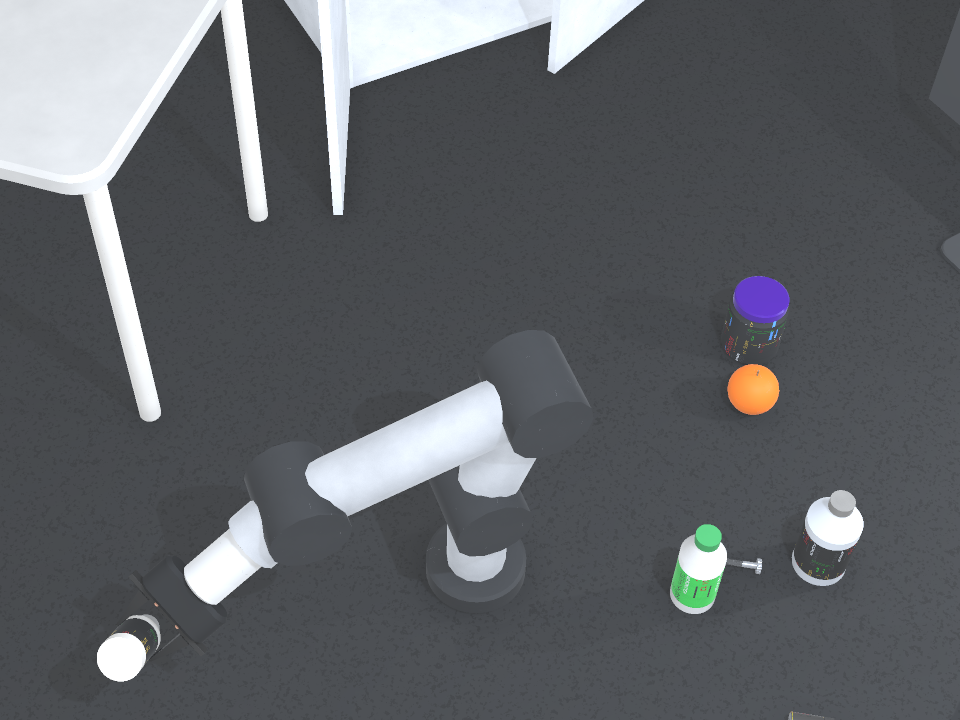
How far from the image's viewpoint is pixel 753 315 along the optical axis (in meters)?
1.996

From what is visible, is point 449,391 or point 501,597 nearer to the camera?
point 501,597

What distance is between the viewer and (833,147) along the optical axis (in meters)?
2.345

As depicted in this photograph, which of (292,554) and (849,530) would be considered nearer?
(292,554)

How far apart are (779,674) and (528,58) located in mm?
1126

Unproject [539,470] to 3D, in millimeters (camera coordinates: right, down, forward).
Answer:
(77, 144, 1959)

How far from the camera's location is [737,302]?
6.591 feet

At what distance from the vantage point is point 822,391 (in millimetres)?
2051

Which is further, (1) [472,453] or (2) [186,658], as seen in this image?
(2) [186,658]

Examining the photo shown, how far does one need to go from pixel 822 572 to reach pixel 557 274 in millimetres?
590

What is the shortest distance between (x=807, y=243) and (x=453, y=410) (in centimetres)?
83.4

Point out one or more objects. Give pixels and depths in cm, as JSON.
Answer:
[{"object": "bolt", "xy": [747, 564], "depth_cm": 186.6}, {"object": "bottle", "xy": [698, 570], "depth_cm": 176.0}]

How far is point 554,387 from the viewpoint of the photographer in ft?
5.122

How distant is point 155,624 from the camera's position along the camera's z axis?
171.6 centimetres

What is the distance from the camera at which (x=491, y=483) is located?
65.50 inches

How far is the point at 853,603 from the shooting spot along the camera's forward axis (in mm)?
1850

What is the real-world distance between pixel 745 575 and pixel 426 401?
1.570 ft

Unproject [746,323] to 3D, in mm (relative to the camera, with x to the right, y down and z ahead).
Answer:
(355, -49, 2010)
